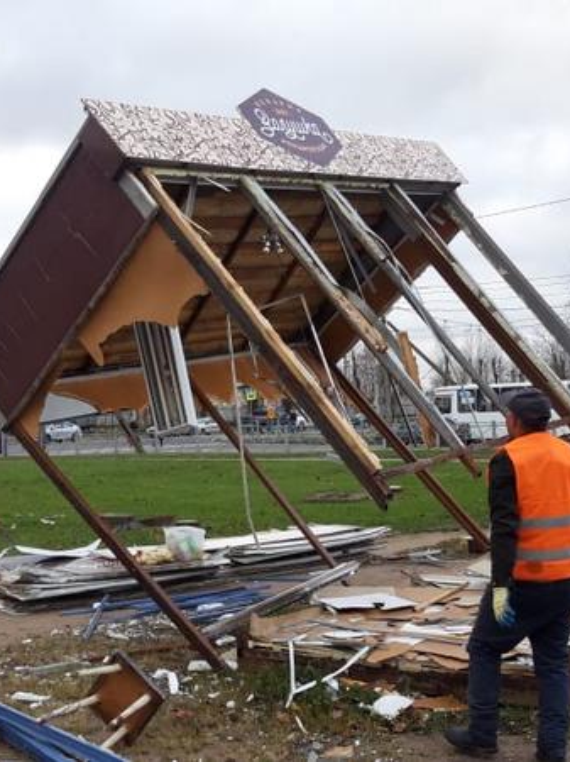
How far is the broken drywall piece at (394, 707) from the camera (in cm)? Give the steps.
Opposite edges: (369, 710), (413, 700)
Physical size ≈ 23.5 cm
Size in pixels = √((413 - 369)² + (710 - 700)²) = 45 px
Focal length ≈ 1030 px
Depth = focal length · physical size / size in pixels = 1030 · 23.5 / 45 = 537.9 cm
